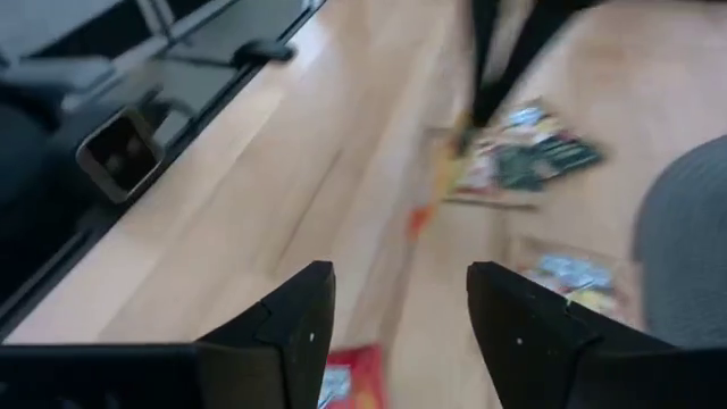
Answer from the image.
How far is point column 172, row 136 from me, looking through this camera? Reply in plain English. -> That's 0.281 metres.
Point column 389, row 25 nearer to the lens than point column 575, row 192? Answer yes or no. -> No
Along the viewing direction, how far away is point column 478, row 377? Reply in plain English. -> The camera is 0.164 metres from point column 478, row 377.
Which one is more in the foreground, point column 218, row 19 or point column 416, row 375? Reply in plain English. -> Point column 416, row 375.
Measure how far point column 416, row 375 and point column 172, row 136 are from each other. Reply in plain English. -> I get 0.244 metres.
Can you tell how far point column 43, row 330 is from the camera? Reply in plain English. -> Close to 0.186 metres.
